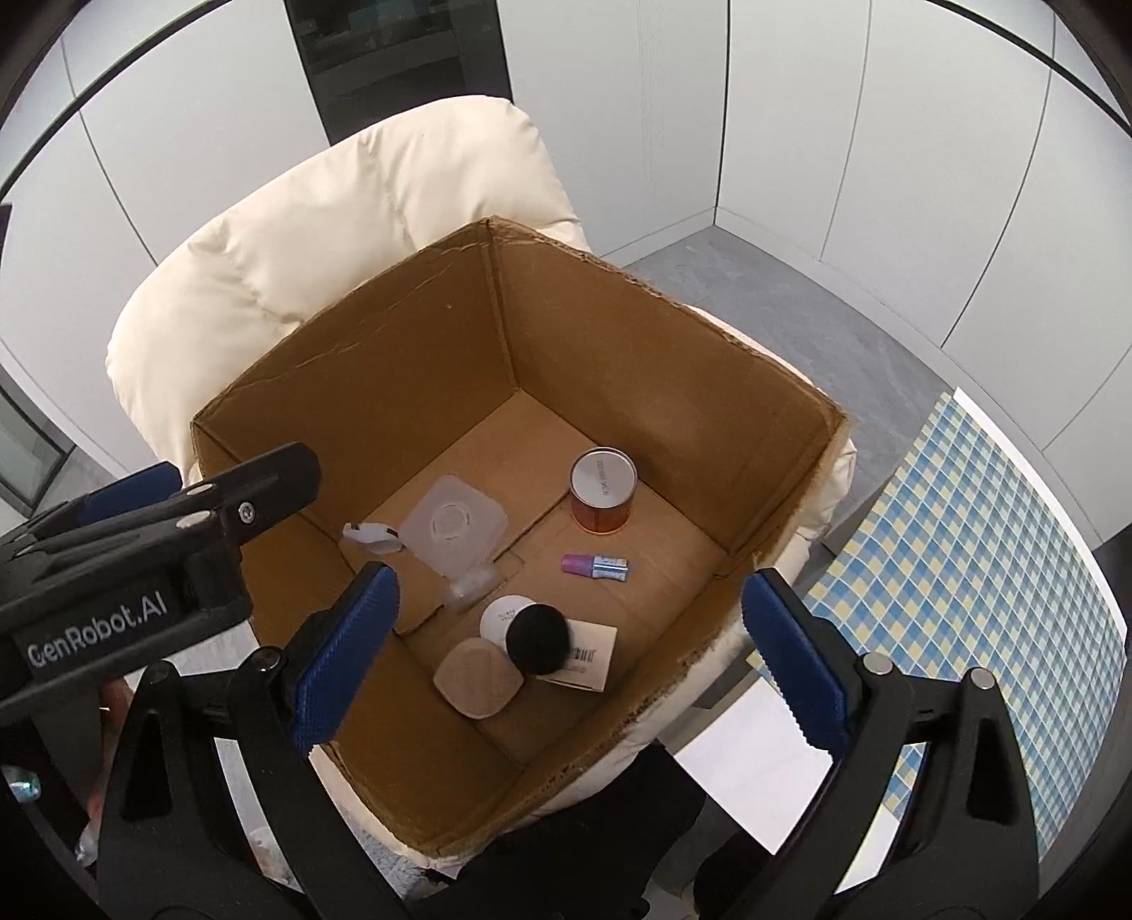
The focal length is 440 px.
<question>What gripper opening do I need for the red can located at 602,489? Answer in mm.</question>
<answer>My estimate is 52 millimeters.</answer>
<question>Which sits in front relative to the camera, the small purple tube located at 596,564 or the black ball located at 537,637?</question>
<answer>The black ball is the nearer one.</answer>
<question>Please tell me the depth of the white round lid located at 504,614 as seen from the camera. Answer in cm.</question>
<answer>Looks like 33.2 centimeters.</answer>
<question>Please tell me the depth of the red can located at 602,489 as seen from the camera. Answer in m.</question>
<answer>Close to 0.344 meters.</answer>
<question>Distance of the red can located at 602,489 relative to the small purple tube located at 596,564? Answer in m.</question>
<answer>About 0.064 meters.</answer>
